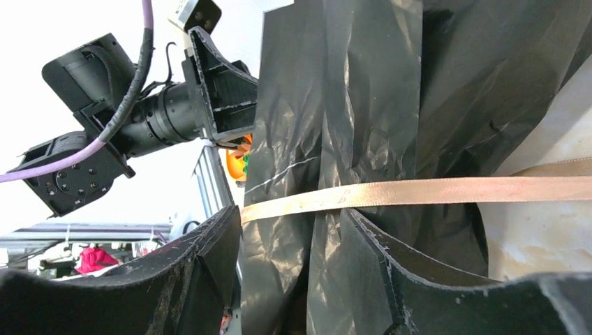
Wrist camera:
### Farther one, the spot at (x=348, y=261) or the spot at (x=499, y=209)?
The spot at (x=499, y=209) is deeper.

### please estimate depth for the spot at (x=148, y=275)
0.066 m, roughly.

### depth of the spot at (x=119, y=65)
I'd say 0.275 m.

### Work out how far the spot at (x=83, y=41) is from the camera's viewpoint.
I'd say 0.441 m.

